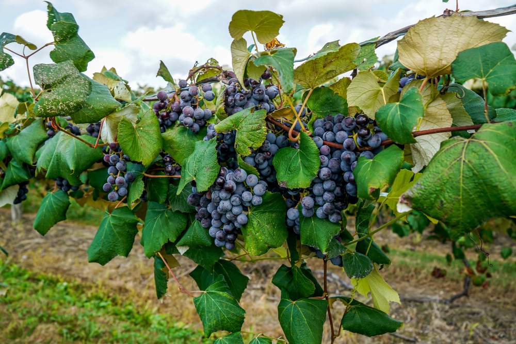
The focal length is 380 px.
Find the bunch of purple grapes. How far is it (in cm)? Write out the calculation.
Location: (227, 204)
Opposite edges: (209, 234), (246, 173)
Size in pixels = sqrt((246 - 209)^2 + (234 - 173)^2) = 71 px
Real size: about 9.0 cm
Distance from the camera = focal length * real size / size in pixels = 380 * 9.0 / 71 = 48.2 cm
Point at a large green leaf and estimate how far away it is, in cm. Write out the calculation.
Location: (366, 318)
Opposite edges: (331, 297), (396, 329)
Size in pixels = sqrt((396 - 331)^2 + (329 - 297)^2) = 72 px
Real size: about 11.2 cm
Distance from the camera = focal length * real size / size in pixels = 380 * 11.2 / 72 = 59.1 cm
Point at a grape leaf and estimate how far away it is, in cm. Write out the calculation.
Location: (444, 43)
Opposite edges: (399, 55), (499, 25)
Size in pixels = sqrt((499 - 399)^2 + (55 - 25)^2) = 104 px
Real size: about 11.2 cm
Distance from the camera = focal length * real size / size in pixels = 380 * 11.2 / 104 = 40.9 cm
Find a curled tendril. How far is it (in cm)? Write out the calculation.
Location: (480, 247)
Opposite edges: (470, 233), (492, 267)
Size in pixels = sqrt((492 - 470)^2 + (267 - 233)^2) = 40 px
Real size: about 4.9 cm
Distance from the camera = focal length * real size / size in pixels = 380 * 4.9 / 40 = 46.6 cm
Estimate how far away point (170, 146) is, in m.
0.543
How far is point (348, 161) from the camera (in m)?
0.435
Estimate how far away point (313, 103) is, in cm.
49.4
